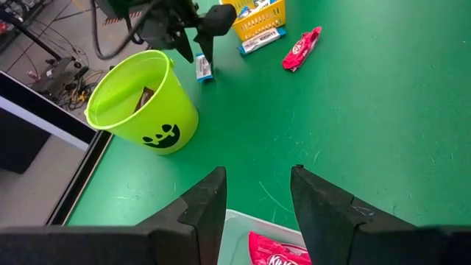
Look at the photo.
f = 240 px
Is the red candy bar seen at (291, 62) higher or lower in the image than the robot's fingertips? Higher
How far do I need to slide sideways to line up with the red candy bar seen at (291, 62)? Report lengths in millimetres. Right 78mm
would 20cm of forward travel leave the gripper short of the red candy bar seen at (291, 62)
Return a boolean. True
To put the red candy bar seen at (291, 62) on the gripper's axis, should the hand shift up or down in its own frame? Up
